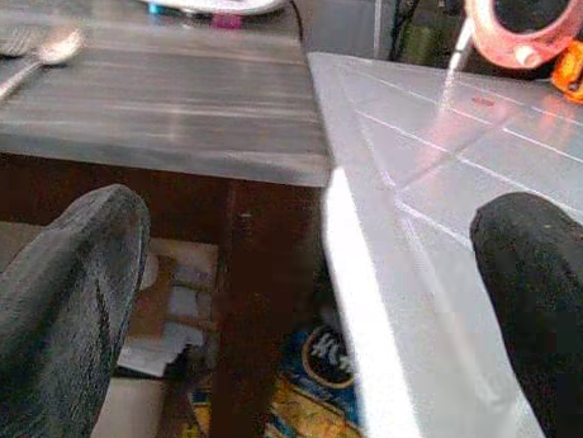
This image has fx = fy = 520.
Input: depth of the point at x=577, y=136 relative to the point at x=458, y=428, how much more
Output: 11.9 inches
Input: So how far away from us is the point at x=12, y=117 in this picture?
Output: 12.9 inches
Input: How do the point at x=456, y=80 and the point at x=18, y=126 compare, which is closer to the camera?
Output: The point at x=18, y=126
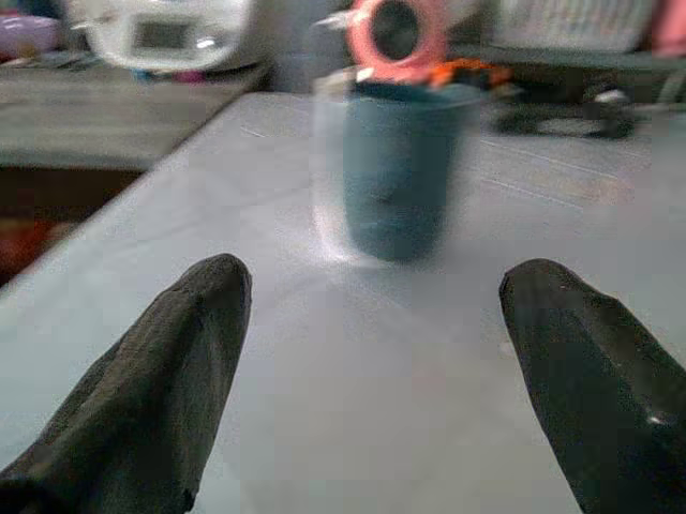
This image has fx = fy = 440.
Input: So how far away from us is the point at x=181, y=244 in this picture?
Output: 9.6 inches
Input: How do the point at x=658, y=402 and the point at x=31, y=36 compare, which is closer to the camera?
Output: The point at x=658, y=402
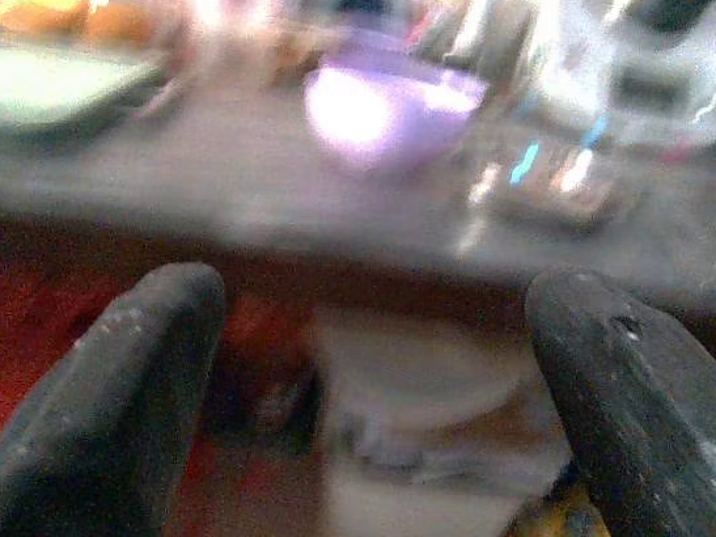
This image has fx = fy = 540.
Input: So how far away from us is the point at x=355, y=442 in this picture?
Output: 31.1 inches
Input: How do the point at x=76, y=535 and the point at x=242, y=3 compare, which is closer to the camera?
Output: The point at x=76, y=535
